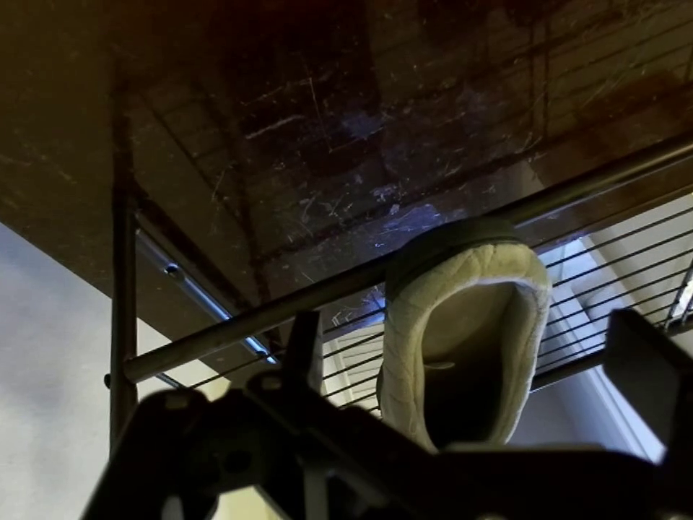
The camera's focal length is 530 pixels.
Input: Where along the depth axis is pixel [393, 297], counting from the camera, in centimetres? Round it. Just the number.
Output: 27
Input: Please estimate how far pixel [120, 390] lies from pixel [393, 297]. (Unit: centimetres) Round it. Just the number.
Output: 16
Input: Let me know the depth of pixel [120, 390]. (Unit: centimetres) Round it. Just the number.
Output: 30
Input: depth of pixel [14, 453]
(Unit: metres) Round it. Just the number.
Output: 0.64
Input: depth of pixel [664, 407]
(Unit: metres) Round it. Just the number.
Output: 0.13
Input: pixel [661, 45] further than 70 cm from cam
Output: No
